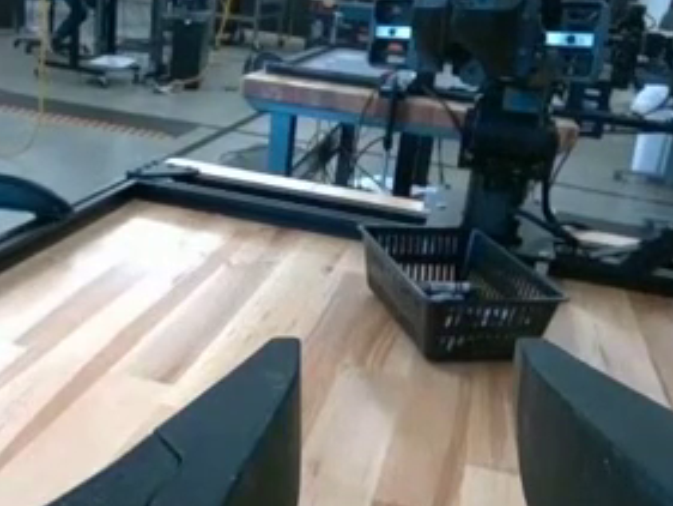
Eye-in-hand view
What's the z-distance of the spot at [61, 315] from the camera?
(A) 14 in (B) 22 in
B
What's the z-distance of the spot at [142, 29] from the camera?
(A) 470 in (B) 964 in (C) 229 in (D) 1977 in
C
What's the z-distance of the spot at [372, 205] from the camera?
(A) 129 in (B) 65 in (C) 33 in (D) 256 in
C
